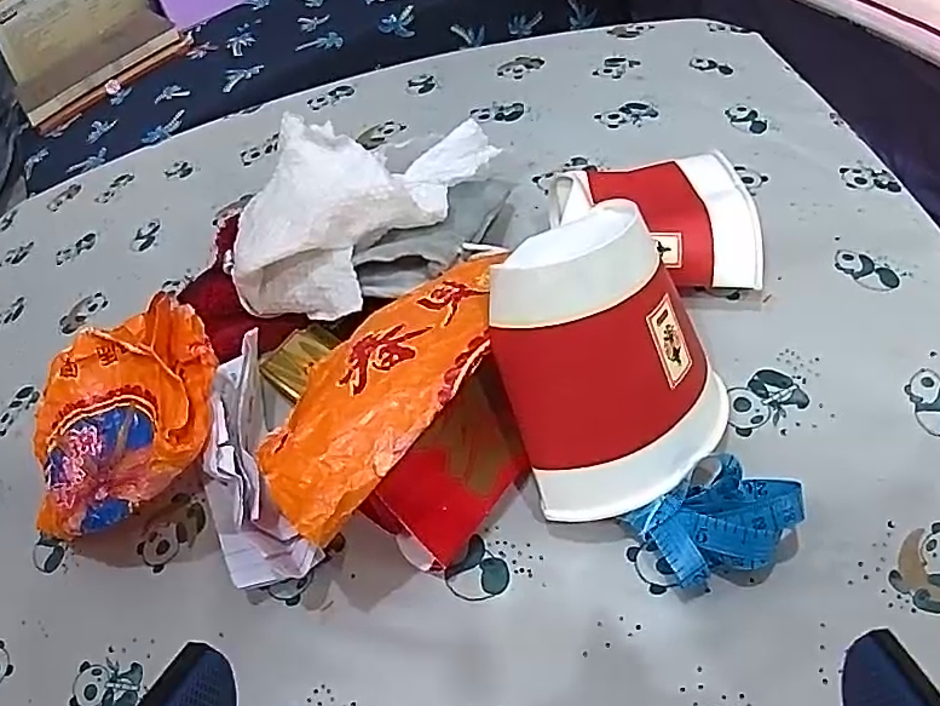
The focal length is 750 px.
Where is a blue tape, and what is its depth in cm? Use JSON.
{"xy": [710, 518], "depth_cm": 23.3}
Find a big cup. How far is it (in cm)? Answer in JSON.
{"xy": [605, 377], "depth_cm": 22.5}
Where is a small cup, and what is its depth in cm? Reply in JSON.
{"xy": [682, 225], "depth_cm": 29.9}
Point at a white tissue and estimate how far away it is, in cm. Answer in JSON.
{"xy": [335, 212], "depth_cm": 30.1}
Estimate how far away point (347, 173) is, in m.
0.305
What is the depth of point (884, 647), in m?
0.098
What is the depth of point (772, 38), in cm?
71.9
